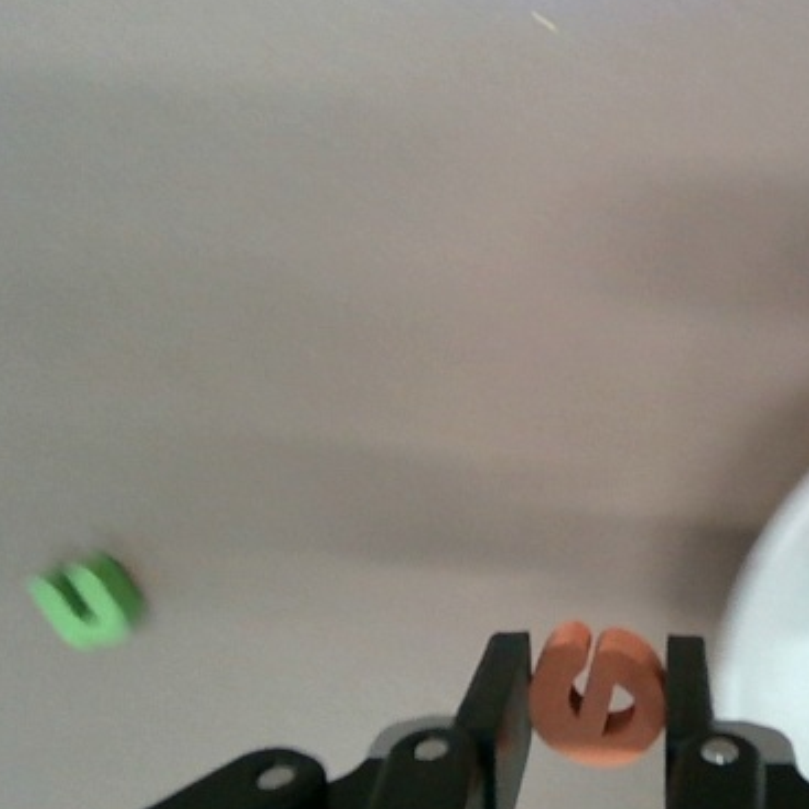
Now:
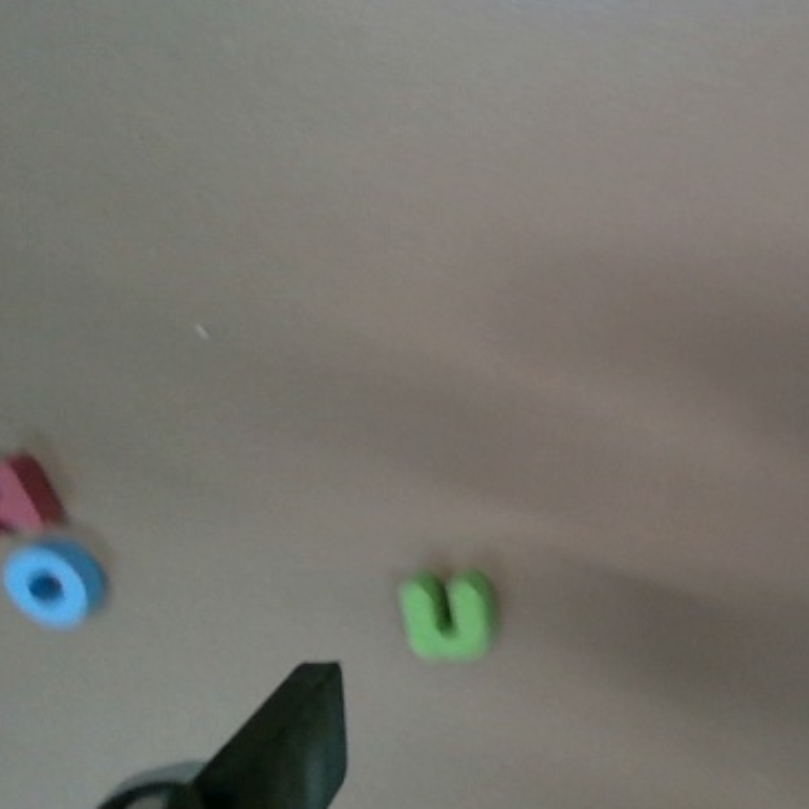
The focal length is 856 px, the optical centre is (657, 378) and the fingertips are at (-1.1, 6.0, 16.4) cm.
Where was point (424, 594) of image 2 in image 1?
[53, 588]
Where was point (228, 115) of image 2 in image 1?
out of view
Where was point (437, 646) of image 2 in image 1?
[83, 633]
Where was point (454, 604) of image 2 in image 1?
[82, 593]
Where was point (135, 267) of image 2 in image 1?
out of view
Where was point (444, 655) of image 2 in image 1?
[92, 641]
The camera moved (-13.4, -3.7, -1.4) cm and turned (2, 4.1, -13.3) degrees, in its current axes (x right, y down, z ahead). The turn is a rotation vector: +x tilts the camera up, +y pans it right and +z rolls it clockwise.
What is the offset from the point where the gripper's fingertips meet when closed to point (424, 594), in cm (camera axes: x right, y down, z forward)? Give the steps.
In image 1: (53, 588)
Lens distortion: small
With the camera's turn undone = (53, 588) rotated by (-2, -4.1, 13.3) degrees = (-87, 471)
Disparity in x = -87 - 424 = -511 px
Pixels from centre = -87 - 657 = -744 px
Depth = (focal length * move right - pixels from centre * move ahead) / disparity = (856 * (-13.4) - (-744) * (-1.4)) / (-511) = (-11470.4 - 1041.6) / (-511) = -12512 / (-511) = 24.5 cm
Right of the camera = (x - centre x) * depth / focal length = (424 - 657) * 24.5 / 856 = -6.7 cm
Down from the camera = (y - centre y) * depth / focal length = (594 - 378) * 24.5 / 856 = 6.2 cm
Offset = (right, down, depth) - fingertips = (-6.7, 6.2, 24.5) - (-1.1, 6.0, 16.4) = (-5.6, 0.2, 8.1) cm
Between the fingers? no
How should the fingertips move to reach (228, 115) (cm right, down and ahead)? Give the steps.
In image 1: out of view, so can't triangulate
Depth: about 21.0 cm
Right of the camera: about -10.7 cm
Down from the camera: about -6.5 cm
Offset = (right, down, depth) - fingertips = (-10.7, -6.5, 21.0) - (-1.1, 6.0, 16.4) = (-9.6, -12.5, 4.6) cm
Between the fingers? no
